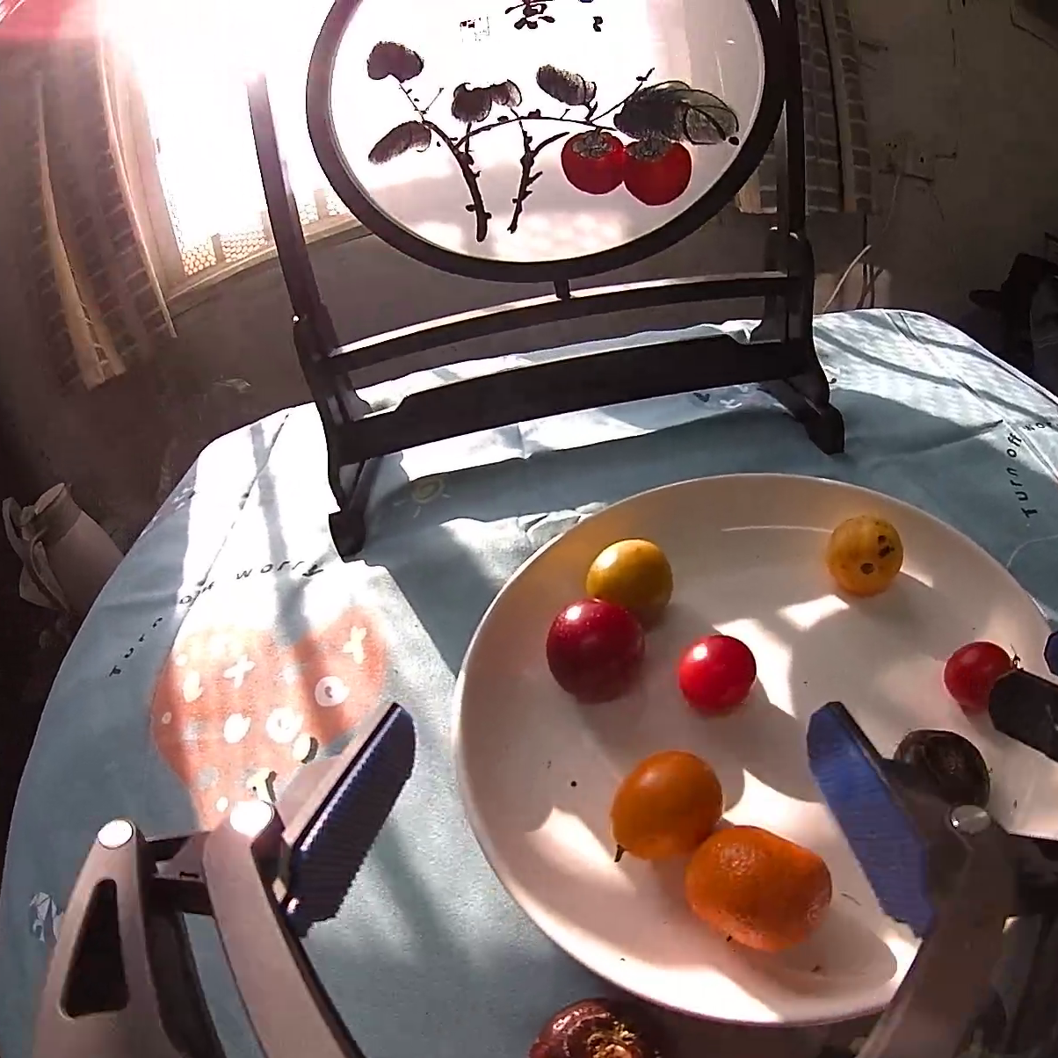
Input: Is the small red tomato at x=717, y=673 down or up from the dark wooden screen stand at x=575, y=370, going by the image?
Output: down
Input: Seen from the wrist camera, is moving the small red tomato at x=717, y=673 toward the dark brown fruit at x=944, y=765 a move to the right or to the left?
Output: right
Input: Is the dark red fruit at x=594, y=648 over 2 cm across?
Output: yes
Input: which direction does the dark wooden screen stand at x=575, y=370 need to be dragged to reach the white oval plate at x=786, y=519, right or left?
Output: right
Input: If the dark brown fruit at x=944, y=765 is the reference, is the white oval plate at x=786, y=519 farther from the camera or closer?
Output: farther
